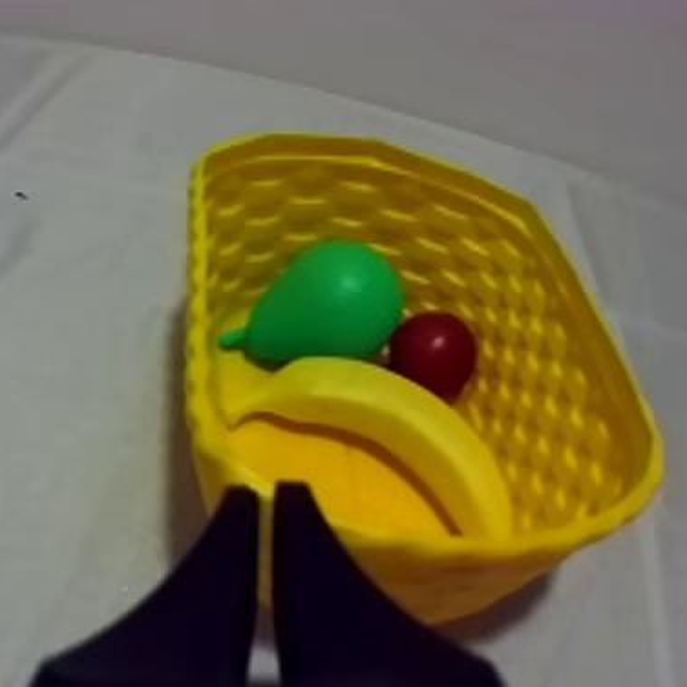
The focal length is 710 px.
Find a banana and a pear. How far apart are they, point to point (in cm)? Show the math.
Banana: at (344, 395), depth ≈ 32.3 cm
Pear: at (327, 313), depth ≈ 33.3 cm
Difference in the image plane ≈ 3.8 cm
Depth difference = 33.3 - 32.3 = 1.0 cm
Distance = √(difference in the image plane² + depth difference²) = √(3.8² + 1.0²) = 3.9 cm
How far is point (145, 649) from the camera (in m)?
0.068
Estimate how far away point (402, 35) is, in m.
0.567
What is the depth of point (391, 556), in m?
0.190
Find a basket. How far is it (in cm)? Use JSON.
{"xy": [293, 189], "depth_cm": 34.0}
